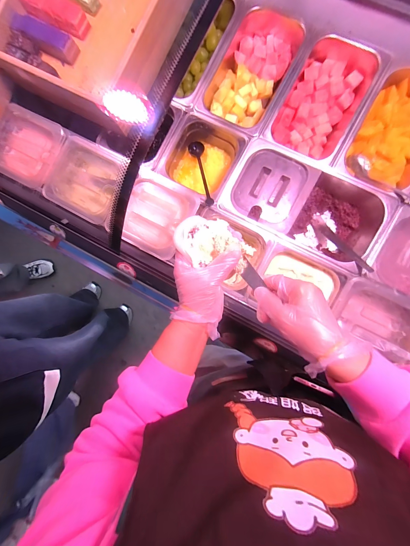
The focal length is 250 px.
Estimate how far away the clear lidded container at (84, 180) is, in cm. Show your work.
Edge pixels: (102, 146), (71, 212)
Actual size ~ 17.9 cm
Size in the image = sqrt((102 - 71)**2 + (212 - 146)**2) = 73 px
Distance = focal length * actual size / size in the image = 250 * 17.9 / 73 = 61.3 cm
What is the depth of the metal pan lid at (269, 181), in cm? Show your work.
Edge pixels: (272, 143), (234, 213)
Actual size ~ 17.2 cm
Size in the image = sqrt((272 - 234)**2 + (213 - 143)**2) = 80 px
Distance = focal length * actual size / size in the image = 250 * 17.2 / 80 = 53.8 cm
